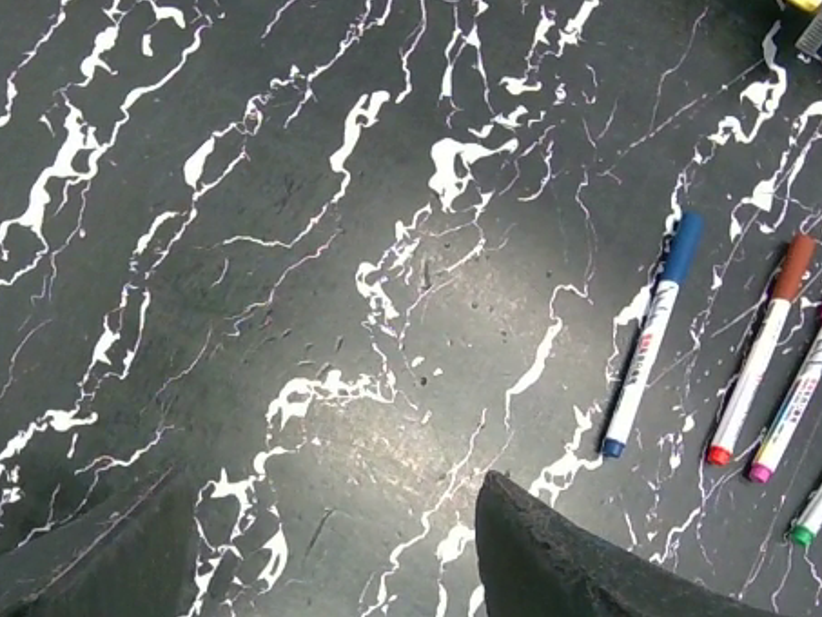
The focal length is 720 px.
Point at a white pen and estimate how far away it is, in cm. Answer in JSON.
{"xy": [797, 256], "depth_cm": 39.4}
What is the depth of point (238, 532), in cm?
33.5
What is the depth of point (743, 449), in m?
0.386
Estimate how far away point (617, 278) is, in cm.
38.3
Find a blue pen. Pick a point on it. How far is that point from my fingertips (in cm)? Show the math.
Where the fingertips would meet: pixel (330, 483), depth ≈ 14.9 cm
Blue pen: pixel (685, 244), depth ≈ 38.1 cm
Forward = object depth − fingertip depth = 38.1 − 14.9 = 23.2 cm
Right of the fingertips ≈ 18.8 cm
Down from the fingertips ≈ -9.9 cm
Straight-line distance = √(forward² + right² + down²) = √(23.2² + 18.8² + (-9.9)²) = 31.5 cm
